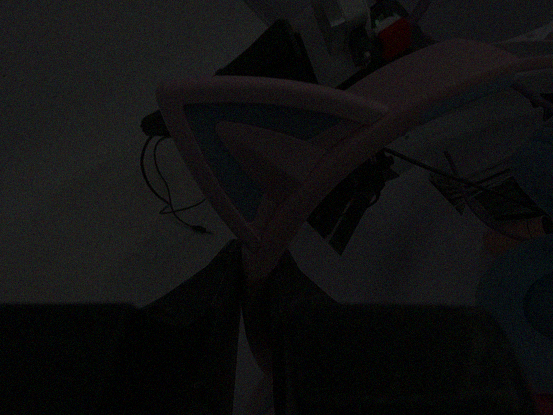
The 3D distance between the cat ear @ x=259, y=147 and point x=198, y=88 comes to 2.0cm.
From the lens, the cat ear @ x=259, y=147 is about 8.4cm away.
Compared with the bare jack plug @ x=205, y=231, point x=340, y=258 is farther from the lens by 10.8cm.
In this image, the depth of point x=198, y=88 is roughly 7.6cm.
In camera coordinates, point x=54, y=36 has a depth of 48.8cm.
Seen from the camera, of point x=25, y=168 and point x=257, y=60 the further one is point x=25, y=168.
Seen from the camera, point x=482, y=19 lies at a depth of 58.6cm.
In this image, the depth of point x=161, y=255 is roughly 45.6cm.
